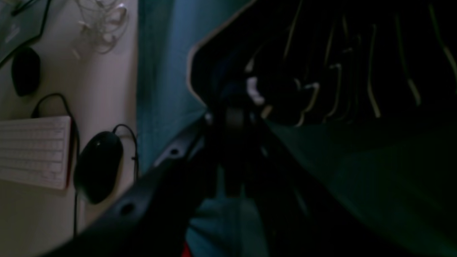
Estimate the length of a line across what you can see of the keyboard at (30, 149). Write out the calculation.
Actual size: about 12.6 cm
Edges: (28, 184), (32, 118)
Size in pixels = sqrt((32 - 28)^2 + (184 - 118)^2) = 66 px
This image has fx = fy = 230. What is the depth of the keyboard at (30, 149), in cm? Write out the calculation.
Depth = focal length * actual size / size in pixels = 230 * 12.6 / 66 = 43.9 cm
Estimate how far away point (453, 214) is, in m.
0.167
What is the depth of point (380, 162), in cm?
19.2
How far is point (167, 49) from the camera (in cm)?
32.8
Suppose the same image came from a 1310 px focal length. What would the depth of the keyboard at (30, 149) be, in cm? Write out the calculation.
Depth = focal length * actual size / size in pixels = 1310 * 12.6 / 66 = 250.1 cm
